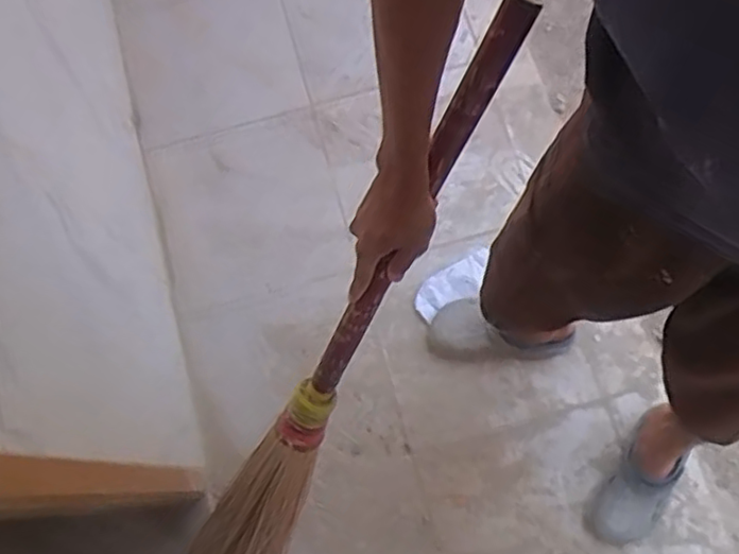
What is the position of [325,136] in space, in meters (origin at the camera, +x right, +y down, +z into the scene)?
(-0.101, -0.315, 1.566)

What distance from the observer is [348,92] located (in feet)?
5.318

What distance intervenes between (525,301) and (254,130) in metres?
0.959

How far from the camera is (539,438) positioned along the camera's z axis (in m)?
1.406

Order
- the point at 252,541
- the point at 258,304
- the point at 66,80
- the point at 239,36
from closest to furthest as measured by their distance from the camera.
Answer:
1. the point at 252,541
2. the point at 66,80
3. the point at 258,304
4. the point at 239,36

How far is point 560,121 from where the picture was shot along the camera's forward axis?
5.297 ft

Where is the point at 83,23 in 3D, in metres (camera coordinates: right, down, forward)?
(-0.563, -0.496, 1.359)

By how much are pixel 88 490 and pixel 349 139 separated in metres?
0.987

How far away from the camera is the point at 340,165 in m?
1.524

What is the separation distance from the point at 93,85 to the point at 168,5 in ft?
1.498

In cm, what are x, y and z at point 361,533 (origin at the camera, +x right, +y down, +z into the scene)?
(-1.7, 50.4, 133.4)

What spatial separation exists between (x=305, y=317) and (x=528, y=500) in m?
0.580

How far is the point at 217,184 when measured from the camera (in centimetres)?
154.4

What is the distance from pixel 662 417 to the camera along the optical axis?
130.2 centimetres

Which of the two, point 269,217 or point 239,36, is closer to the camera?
point 269,217

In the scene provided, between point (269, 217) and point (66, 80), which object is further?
point (269, 217)

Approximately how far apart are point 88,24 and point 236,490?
984 mm

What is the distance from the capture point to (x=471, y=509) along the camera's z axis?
1.368 m

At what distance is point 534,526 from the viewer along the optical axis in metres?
1.352

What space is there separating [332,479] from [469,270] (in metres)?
0.511

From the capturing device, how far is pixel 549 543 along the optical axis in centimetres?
134.2

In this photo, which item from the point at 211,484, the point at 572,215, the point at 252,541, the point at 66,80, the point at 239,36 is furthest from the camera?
the point at 239,36

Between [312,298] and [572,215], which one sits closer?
[572,215]
